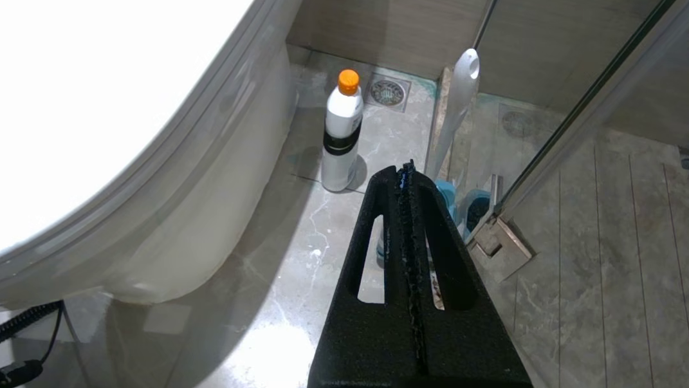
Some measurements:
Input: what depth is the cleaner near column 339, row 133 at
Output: 0.668 metres from the camera.
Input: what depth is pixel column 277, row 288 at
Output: 0.713 metres from the camera.
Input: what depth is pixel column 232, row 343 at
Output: 0.665 metres from the camera.
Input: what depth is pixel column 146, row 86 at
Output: 0.368 metres from the camera.
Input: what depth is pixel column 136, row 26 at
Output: 0.393 metres from the camera.
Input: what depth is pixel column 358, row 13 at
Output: 0.878 metres from the camera.
